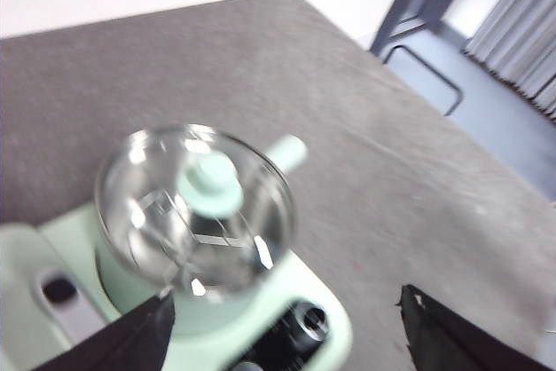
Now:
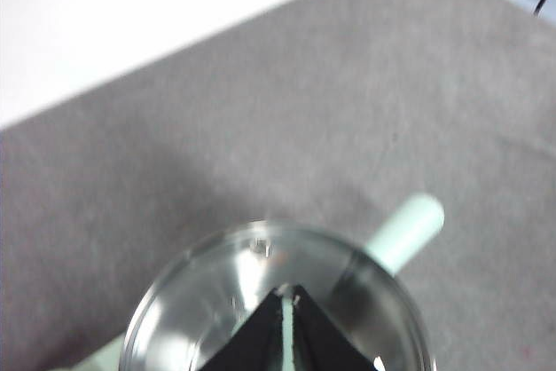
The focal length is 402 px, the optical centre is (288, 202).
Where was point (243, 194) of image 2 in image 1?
hidden
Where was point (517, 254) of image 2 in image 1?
[352, 205]
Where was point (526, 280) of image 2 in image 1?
[356, 221]
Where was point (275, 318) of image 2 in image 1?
on the gripper
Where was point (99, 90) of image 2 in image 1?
[18, 40]
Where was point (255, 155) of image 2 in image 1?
[166, 116]
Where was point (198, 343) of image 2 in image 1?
[147, 203]
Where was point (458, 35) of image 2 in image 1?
[321, 61]
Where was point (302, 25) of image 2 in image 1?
[205, 27]
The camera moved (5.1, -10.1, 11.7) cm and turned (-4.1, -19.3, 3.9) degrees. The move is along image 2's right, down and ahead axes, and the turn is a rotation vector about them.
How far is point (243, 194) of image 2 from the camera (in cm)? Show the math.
Same point in image 1: hidden, so can't triangulate
Depth ≈ 42.7 cm
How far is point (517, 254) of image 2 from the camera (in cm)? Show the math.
Same point in image 1: (352, 205)
Lens distortion: small
With the camera's turn undone = (352, 205) rotated by (4.1, 19.3, -3.9) degrees = (504, 165)
Parallax in y = 165 − 254 = -89 px
Pixels from centre = 165 − 202 = -37 px
Depth = (focal length × move down − pixels from centre × move ahead) / parallax = (402 × (-10.1) − (-37) × 11.7) / (-89) = (-4060.2 − (-432.9)) / (-89) = -3627.3 / (-89) = 40.8 cm
